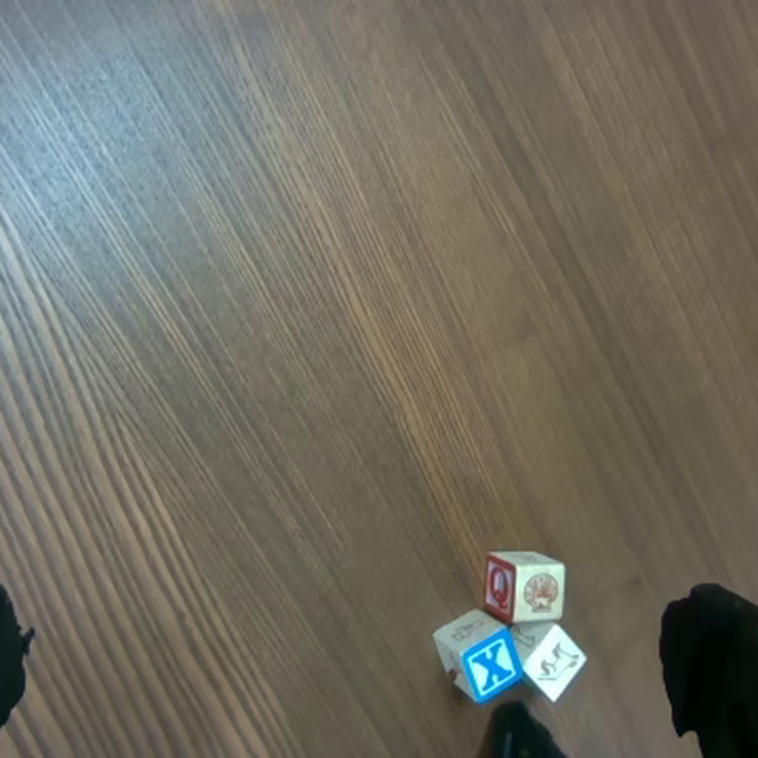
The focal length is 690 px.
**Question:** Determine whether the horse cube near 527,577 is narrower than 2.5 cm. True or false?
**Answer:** false

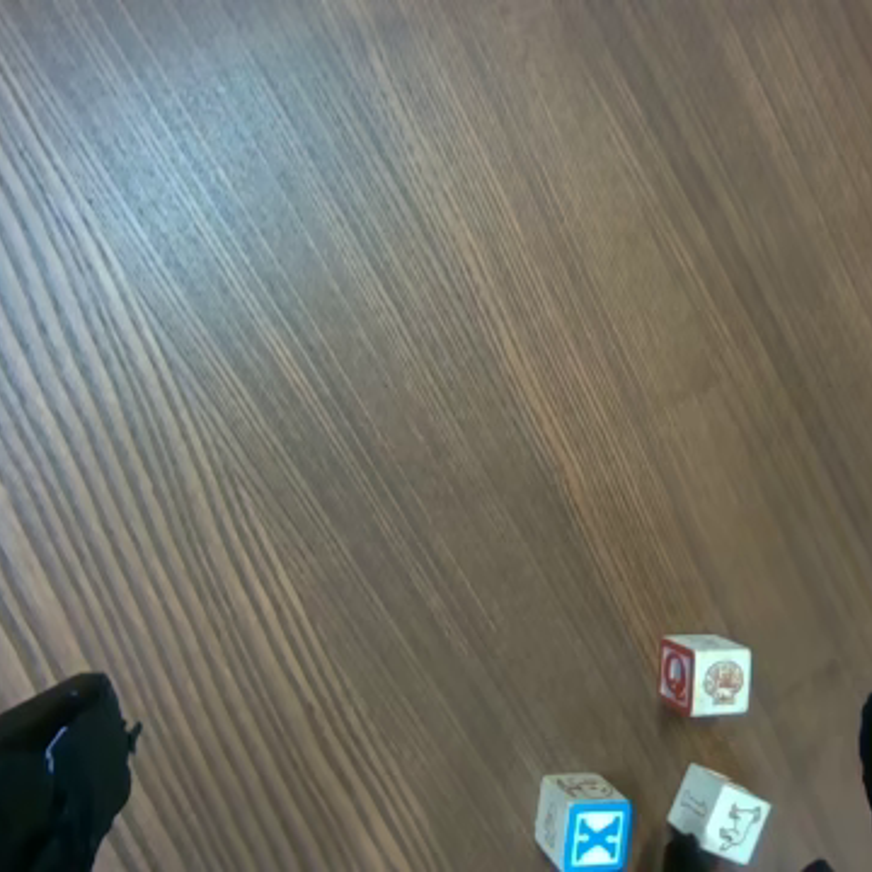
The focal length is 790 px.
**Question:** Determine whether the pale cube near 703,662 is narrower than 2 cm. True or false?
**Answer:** false

